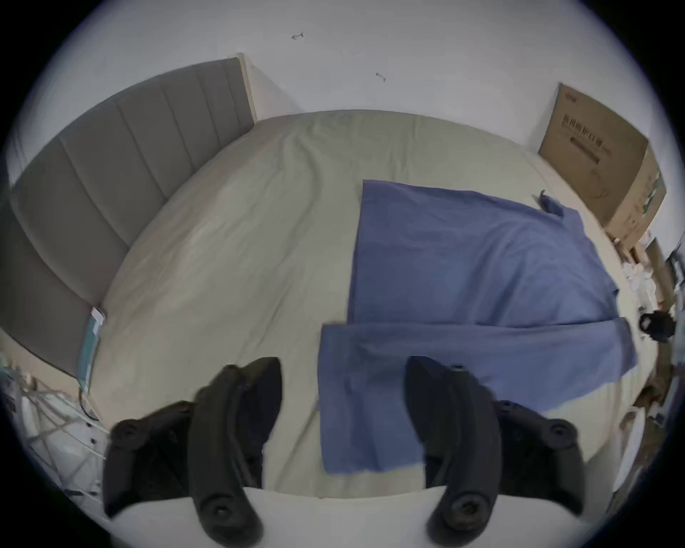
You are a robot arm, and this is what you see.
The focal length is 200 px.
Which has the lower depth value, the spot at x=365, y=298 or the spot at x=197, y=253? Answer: spot at x=365, y=298
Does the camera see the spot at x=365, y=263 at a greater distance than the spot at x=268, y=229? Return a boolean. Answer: False
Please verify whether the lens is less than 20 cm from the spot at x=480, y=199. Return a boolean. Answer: False
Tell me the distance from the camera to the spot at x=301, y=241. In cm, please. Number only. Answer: 25.5
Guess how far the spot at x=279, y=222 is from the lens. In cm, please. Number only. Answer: 27.8
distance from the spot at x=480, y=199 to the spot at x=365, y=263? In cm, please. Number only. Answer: 27.3
